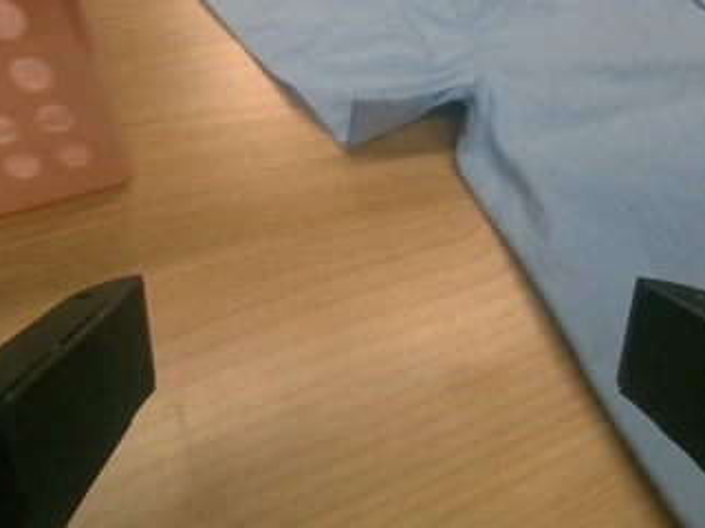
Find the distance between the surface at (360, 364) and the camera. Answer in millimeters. It's about 147 millimeters away.
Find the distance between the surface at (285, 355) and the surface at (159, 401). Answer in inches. Close to 1.5 inches.
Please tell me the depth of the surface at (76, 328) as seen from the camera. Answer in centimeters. The camera is 6.9 centimeters from the surface at (76, 328).
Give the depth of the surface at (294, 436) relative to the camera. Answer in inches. Depth: 5.3 inches.
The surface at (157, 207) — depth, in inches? Estimated at 6.6 inches.
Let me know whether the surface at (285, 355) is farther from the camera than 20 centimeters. Nope.
